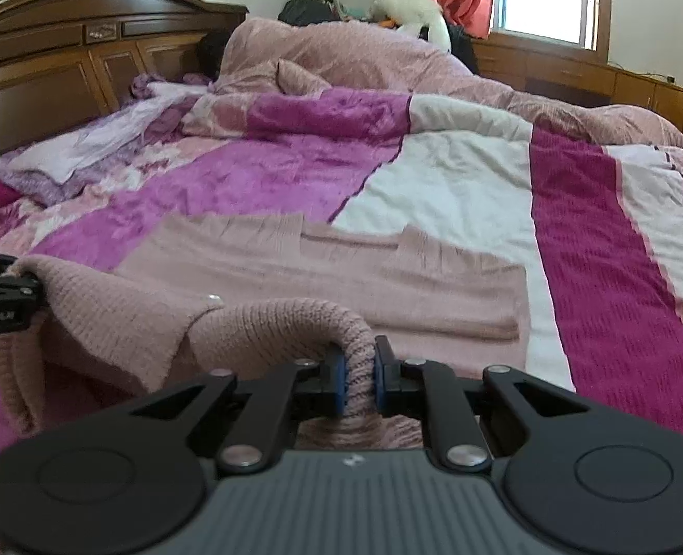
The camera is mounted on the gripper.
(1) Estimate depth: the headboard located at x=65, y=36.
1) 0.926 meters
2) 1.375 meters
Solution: 1)
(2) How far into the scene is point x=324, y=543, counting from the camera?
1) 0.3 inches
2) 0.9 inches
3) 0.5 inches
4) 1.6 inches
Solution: 4)
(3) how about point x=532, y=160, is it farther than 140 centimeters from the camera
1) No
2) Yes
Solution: 1)
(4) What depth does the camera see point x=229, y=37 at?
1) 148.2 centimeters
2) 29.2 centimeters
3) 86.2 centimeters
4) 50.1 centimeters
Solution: 1)
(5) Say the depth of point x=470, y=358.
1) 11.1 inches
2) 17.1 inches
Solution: 1)
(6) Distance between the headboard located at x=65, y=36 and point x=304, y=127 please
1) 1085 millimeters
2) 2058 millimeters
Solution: 1)
